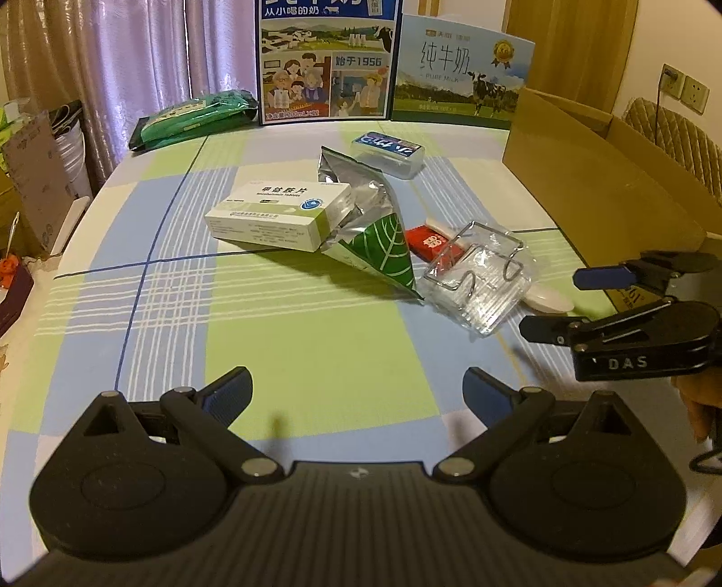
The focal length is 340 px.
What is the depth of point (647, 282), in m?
0.172
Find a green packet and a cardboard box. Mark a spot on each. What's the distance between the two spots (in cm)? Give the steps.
Green packet: at (369, 239), depth ≈ 25.2 cm
Cardboard box: at (620, 200), depth ≈ 24.9 cm
Offset across the image ≈ 25.3 cm
Depth offset = 25.2 − 24.9 = 0.3 cm
Total distance = √(offset across the image² + depth offset²) = √(25.3² + 0.3²) = 25.3 cm
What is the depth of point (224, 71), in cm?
109.7
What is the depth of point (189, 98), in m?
1.117
